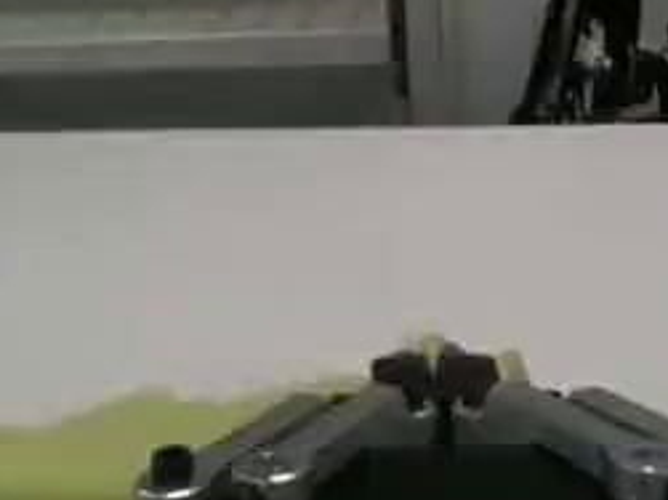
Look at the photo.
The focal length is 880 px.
Q: distance between the surface at (27, 493) and the surface at (560, 363) (centimeters)? A rough figure will do.
19 cm
how far is the surface at (288, 25) from the surface at (408, 264) in real life
(in centimeters) A rough figure will do.
72 cm
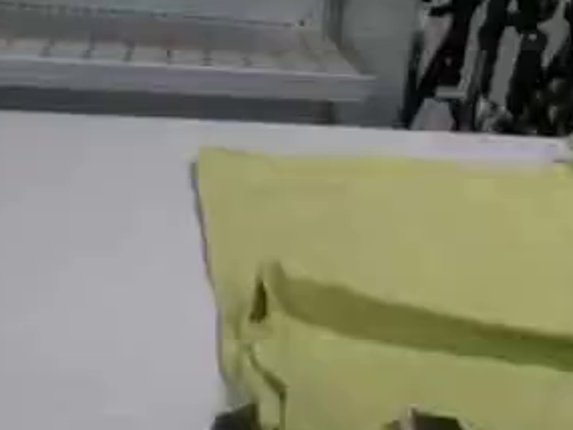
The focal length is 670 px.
Q: distance between the surface at (537, 346) and the surface at (25, 340) (centimeters)? A rough figure will do.
21 cm
how far is the surface at (278, 183) from the surface at (314, 39) in real life
(in centimeters) A rough figure will do.
85 cm
